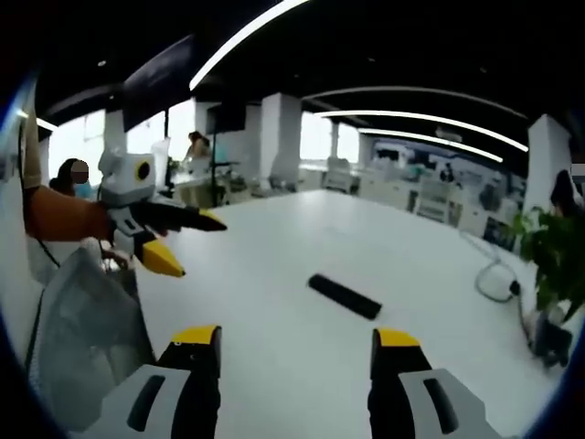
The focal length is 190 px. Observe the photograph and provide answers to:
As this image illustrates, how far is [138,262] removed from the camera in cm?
38.5

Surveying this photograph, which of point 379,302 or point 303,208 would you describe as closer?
point 379,302

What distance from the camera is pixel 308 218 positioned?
0.75 meters

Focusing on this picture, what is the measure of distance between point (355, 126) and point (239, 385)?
5.65 m

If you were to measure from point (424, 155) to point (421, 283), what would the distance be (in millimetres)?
4529

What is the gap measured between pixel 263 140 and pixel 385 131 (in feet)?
10.27

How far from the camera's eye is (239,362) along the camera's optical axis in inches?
8.14

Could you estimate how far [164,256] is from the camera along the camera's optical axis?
150mm

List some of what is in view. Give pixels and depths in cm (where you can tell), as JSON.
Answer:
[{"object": "plant", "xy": [553, 247]}, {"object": "remote", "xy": [345, 295], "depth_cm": 33.1}]

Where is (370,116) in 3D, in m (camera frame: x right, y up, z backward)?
(2.041, 3.133, -4.195)

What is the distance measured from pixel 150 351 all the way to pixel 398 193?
2.85 meters

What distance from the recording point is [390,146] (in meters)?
4.10

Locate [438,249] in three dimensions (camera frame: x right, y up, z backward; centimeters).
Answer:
(50.4, -5.4, -54.0)

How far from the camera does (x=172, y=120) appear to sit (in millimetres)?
2702

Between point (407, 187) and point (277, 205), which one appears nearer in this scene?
point (277, 205)

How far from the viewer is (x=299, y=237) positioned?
1.901 feet

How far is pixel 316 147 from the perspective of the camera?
4425 millimetres

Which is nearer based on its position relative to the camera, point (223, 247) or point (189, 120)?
point (223, 247)
